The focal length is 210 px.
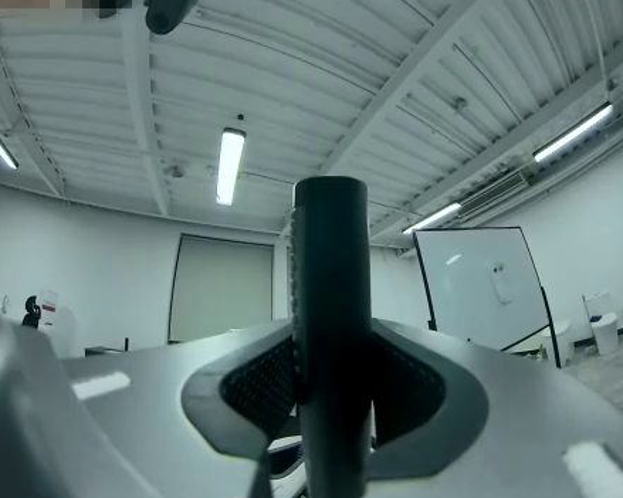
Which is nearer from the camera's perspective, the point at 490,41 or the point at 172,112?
the point at 490,41

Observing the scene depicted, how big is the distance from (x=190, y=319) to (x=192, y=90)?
9.987 ft

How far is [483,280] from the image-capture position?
123.9 centimetres

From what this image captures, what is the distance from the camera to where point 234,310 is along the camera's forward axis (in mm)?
3445

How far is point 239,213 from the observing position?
3.518 m

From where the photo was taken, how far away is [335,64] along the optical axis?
1.292 meters

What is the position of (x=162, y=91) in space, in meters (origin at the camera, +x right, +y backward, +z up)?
(-1.353, -1.407, 1.295)

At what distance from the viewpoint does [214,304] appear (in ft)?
10.977

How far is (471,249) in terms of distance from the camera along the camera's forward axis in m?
1.321

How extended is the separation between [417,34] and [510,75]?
1093mm

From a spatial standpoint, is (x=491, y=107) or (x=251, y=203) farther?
(x=251, y=203)

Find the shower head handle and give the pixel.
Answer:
(329, 271)

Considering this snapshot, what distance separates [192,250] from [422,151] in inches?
146.64

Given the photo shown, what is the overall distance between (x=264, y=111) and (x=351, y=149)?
2.976 ft

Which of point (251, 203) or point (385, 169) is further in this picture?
point (251, 203)

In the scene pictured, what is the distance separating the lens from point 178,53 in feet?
3.654

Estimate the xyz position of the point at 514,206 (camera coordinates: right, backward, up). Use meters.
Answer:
(3.618, -2.824, 0.650)

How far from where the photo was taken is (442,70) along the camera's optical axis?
48.23 inches
